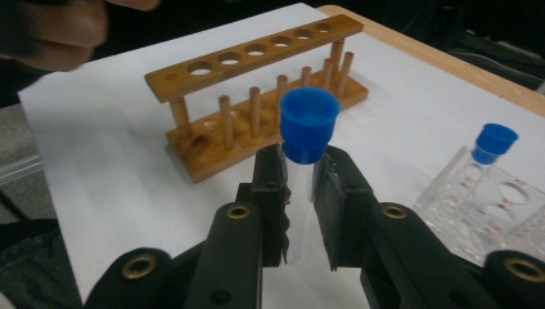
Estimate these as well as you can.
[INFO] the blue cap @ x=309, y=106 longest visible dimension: 1.9 cm
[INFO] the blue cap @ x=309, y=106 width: 1.2 cm
